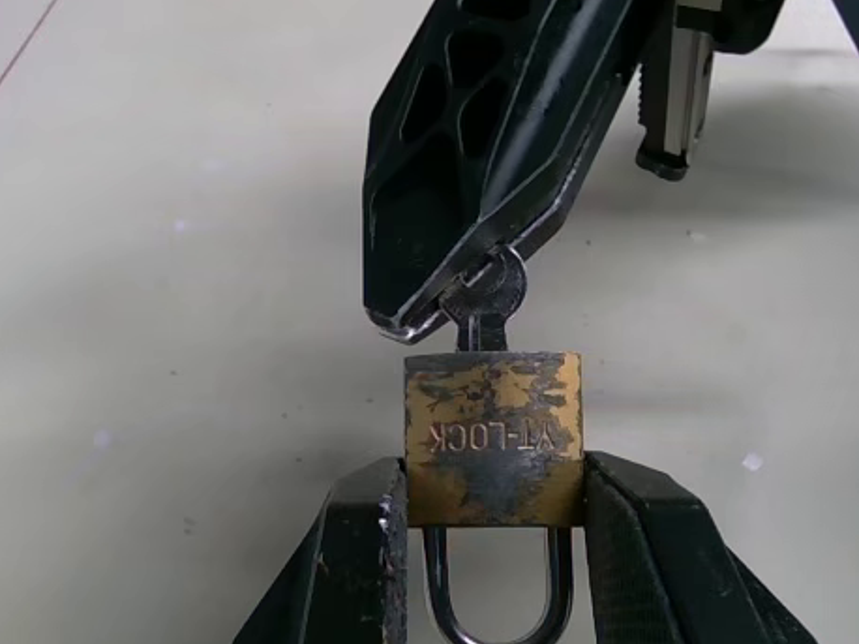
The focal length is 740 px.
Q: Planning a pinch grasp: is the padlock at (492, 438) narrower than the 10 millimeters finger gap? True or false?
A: false
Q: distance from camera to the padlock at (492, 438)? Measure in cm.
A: 9.5 centimeters
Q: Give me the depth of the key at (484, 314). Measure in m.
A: 0.107 meters
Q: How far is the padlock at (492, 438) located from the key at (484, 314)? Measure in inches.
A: 0.8 inches
